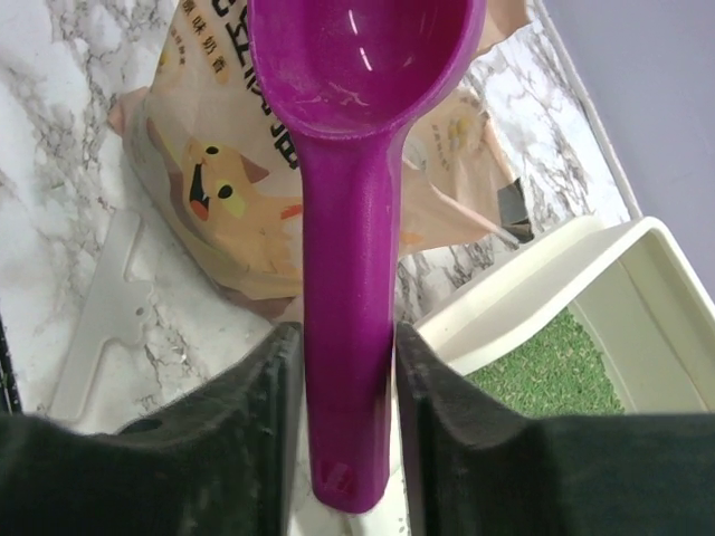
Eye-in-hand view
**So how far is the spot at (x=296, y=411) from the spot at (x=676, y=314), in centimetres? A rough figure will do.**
47cm

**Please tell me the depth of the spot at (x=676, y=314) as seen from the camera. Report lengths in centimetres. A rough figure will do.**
45cm

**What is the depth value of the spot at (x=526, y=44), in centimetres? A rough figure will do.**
67cm

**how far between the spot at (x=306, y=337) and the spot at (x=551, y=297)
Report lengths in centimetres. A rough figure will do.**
26cm

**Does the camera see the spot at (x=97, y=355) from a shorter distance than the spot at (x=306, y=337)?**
no

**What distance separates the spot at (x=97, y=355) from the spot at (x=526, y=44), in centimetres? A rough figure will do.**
65cm

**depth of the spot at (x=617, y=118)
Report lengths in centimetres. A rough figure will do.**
69cm

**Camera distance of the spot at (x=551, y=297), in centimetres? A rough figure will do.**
34cm

